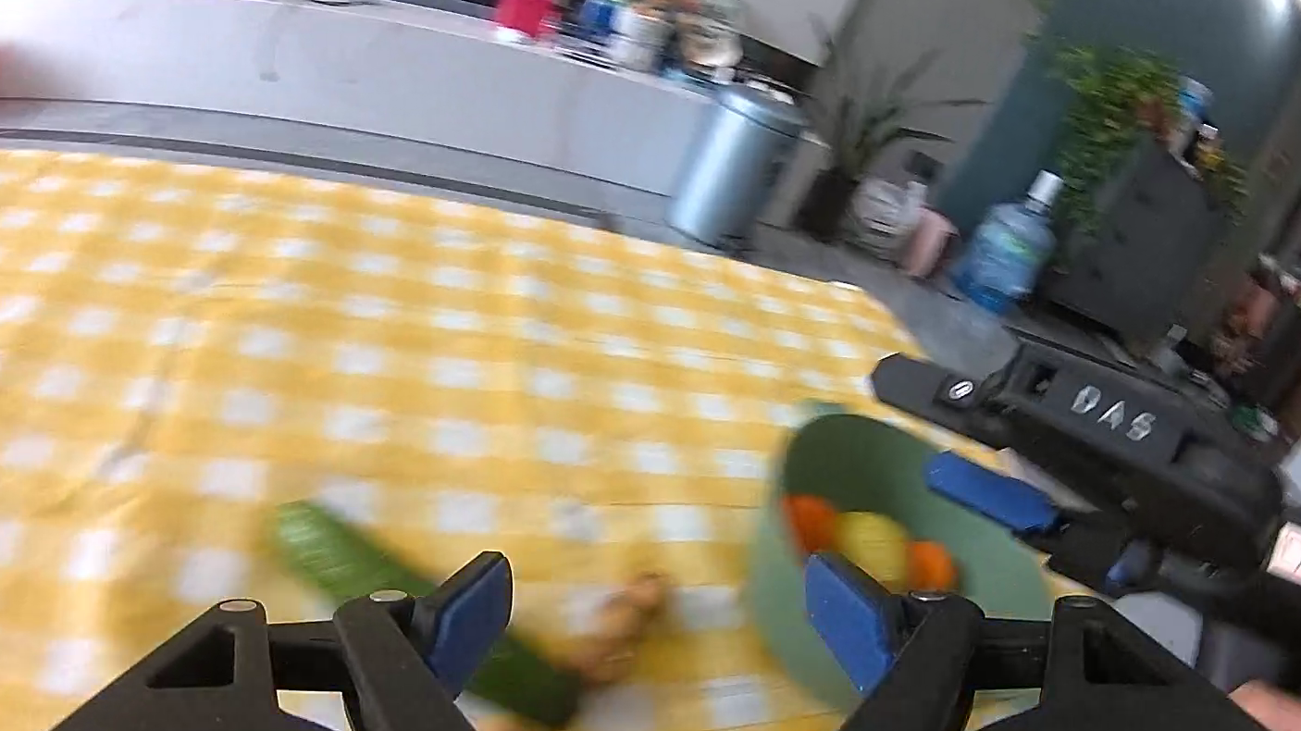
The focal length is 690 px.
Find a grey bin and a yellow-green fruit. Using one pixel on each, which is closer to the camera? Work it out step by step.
Grey bin: at (728, 169), depth: about 161.7 cm
Yellow-green fruit: at (872, 536), depth: about 35.5 cm
Depths: 35.5 < 161.7
Closer to the camera: yellow-green fruit
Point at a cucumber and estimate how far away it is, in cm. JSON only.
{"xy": [350, 568], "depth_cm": 25.0}
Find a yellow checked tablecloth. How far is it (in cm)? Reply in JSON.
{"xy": [378, 375], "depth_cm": 38.2}
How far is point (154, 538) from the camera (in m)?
0.242
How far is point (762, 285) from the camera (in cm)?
67.9
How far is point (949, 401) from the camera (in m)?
0.194
